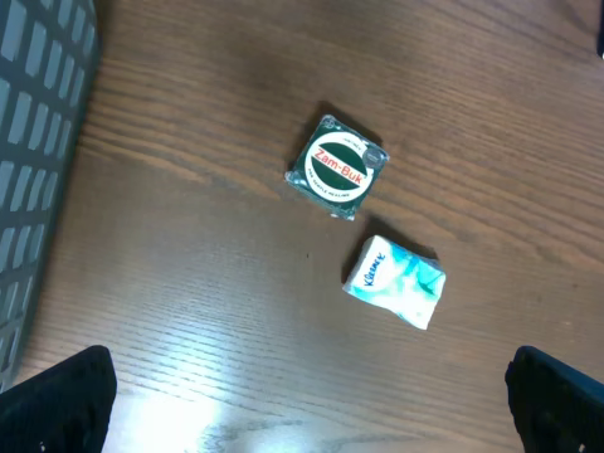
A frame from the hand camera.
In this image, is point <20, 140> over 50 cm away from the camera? no
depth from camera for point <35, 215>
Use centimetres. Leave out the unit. 26.4
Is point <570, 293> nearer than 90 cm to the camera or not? yes
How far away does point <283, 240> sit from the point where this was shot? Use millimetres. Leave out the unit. 343
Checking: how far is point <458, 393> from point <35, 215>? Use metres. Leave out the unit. 0.365
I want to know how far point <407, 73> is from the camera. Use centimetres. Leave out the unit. 35.5
